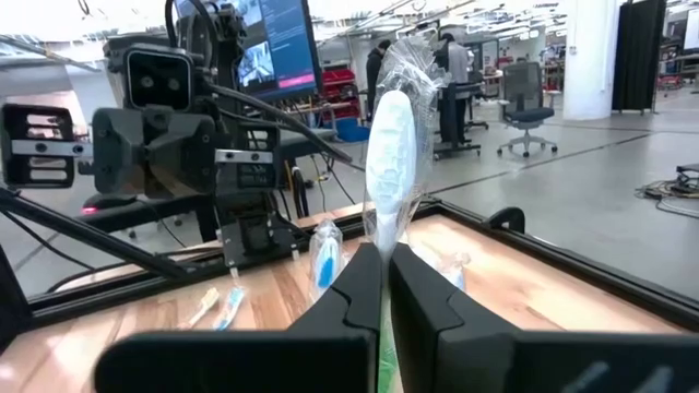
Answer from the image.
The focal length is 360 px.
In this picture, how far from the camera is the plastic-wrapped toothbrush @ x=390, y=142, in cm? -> 10.3 cm.
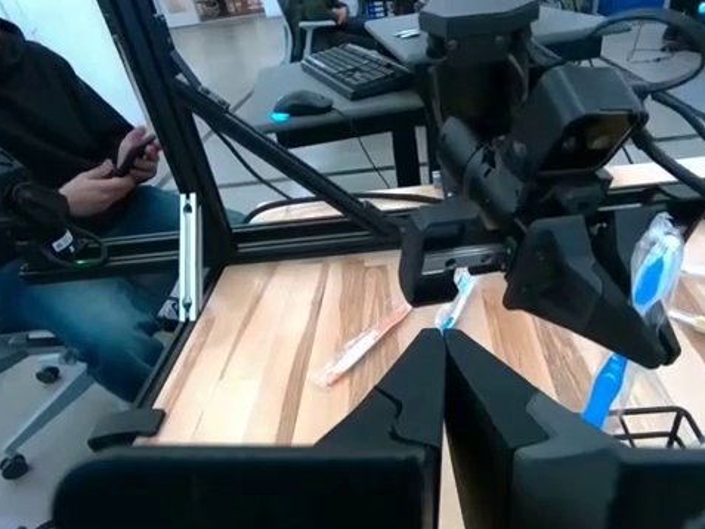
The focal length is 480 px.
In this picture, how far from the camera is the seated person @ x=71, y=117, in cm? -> 117.2 cm.
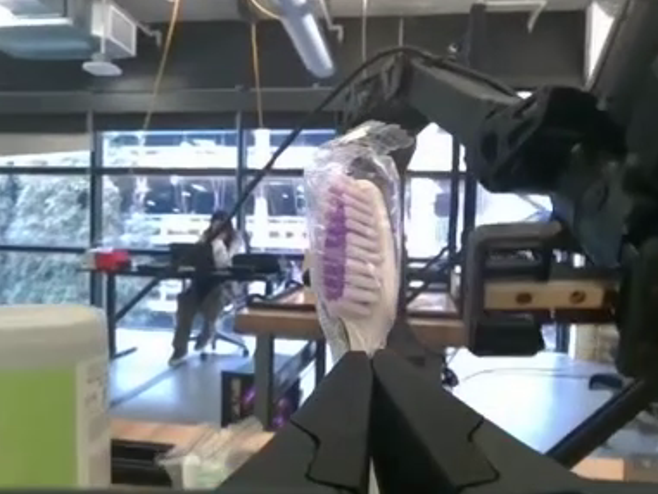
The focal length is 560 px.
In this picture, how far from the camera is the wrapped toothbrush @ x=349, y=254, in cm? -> 12.3 cm.
